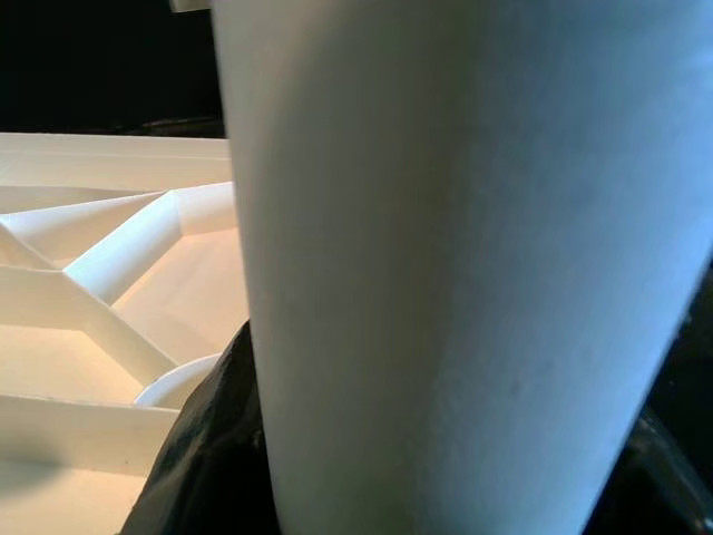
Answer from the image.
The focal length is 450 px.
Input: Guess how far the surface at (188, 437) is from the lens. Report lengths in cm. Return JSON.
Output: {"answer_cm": 6.0}
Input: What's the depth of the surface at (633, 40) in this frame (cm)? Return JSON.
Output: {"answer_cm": 4.0}
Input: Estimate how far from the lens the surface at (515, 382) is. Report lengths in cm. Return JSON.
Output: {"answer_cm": 5.3}
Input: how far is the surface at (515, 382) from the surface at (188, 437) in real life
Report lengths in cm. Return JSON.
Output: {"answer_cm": 4.3}
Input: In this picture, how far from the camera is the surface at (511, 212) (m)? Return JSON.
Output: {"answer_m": 0.045}
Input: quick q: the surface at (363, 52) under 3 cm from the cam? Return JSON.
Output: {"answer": false}
